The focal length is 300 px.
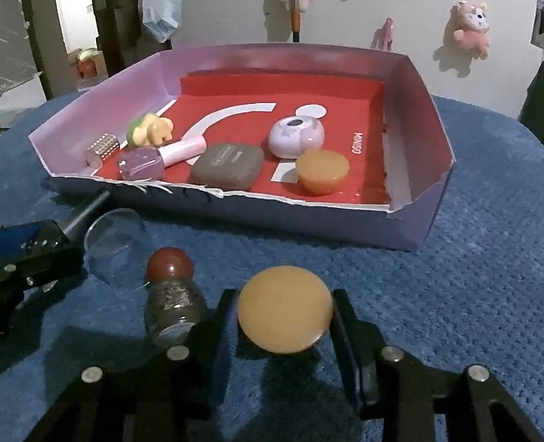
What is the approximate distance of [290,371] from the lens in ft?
0.410

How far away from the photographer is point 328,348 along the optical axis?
0.431ft

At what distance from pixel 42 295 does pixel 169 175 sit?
14.1 cm

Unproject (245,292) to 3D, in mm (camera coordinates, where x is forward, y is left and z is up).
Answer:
(112, 10, -27)

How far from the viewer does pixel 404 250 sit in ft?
0.552

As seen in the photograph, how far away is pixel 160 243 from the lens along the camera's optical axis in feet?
0.612

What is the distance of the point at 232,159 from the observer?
21.4 cm

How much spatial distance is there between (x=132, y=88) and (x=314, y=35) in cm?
110.6

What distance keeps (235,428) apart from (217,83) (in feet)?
1.158

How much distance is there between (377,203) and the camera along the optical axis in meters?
0.192

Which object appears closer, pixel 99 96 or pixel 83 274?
pixel 83 274

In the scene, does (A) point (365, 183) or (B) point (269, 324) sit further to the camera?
(A) point (365, 183)

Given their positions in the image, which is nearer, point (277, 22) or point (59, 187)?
point (59, 187)

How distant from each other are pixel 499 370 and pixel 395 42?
1.325 metres

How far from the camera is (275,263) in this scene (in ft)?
0.557

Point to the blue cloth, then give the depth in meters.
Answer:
(500,297), 0.136 meters

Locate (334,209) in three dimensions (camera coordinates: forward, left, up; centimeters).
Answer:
(14.6, -3.1, 0.6)

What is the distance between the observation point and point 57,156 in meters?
0.226

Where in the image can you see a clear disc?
[113,242]
